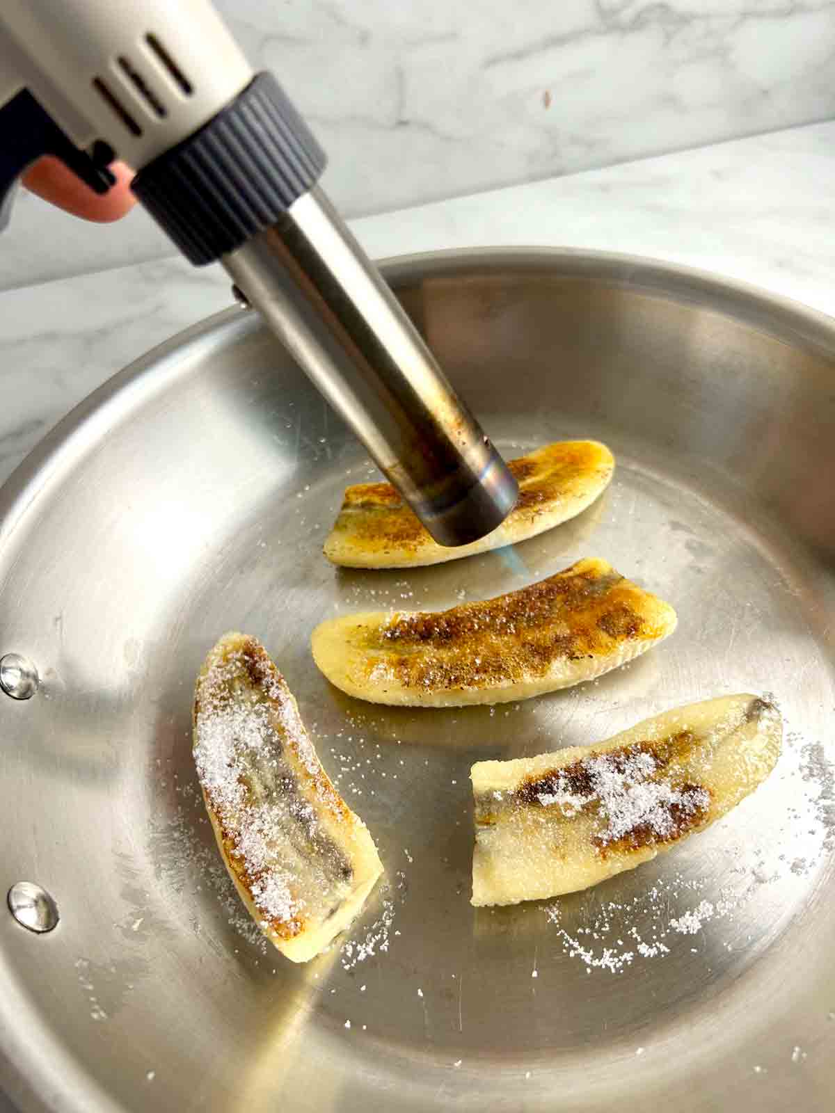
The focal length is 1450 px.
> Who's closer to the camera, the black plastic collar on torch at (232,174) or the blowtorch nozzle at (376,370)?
The black plastic collar on torch is closest.
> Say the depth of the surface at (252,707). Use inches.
Roughly 14.0 inches from the viewpoint.
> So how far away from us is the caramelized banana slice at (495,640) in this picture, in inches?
14.4 inches, roughly.
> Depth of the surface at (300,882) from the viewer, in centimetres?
Estimated at 32.3 centimetres.
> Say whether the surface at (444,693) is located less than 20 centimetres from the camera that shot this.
No
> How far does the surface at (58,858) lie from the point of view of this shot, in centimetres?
It's roughly 33.0 centimetres from the lens.
